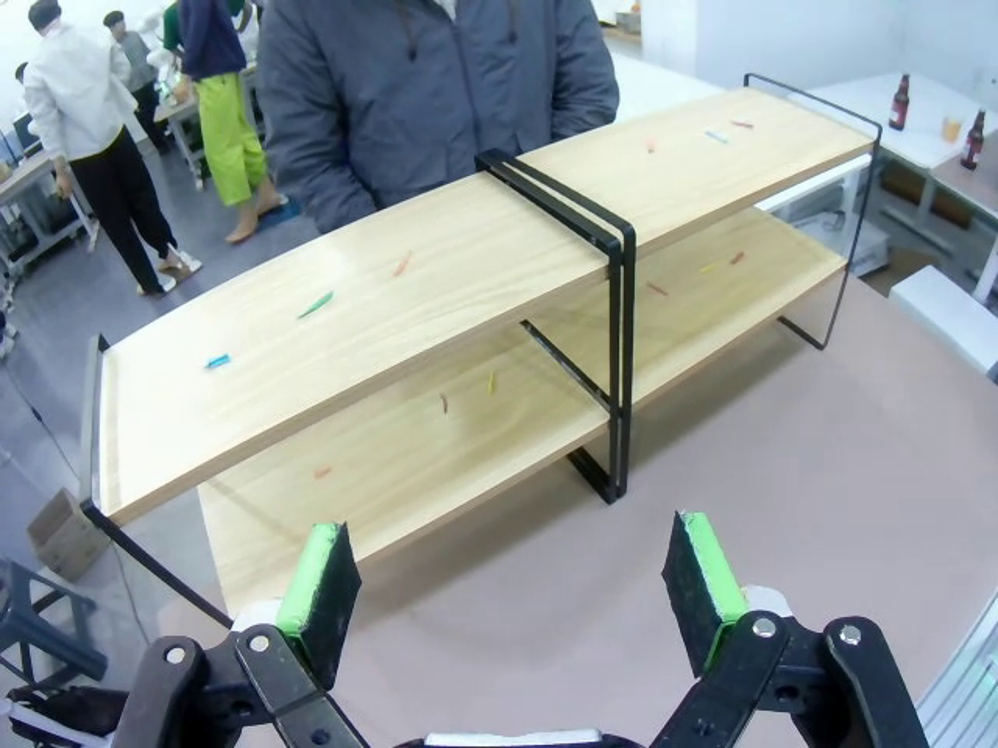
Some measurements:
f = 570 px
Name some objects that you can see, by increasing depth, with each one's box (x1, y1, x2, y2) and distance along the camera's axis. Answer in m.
- wooden shelf: [98, 89, 872, 519], 0.391 m
- wooden shelf: [198, 326, 608, 612], 0.532 m
- wooden shelf: [532, 209, 845, 407], 0.625 m
- cardboard box: [28, 489, 109, 581], 1.345 m
- paper cup: [942, 117, 962, 143], 1.372 m
- brown glass bottle: [889, 73, 909, 131], 1.379 m

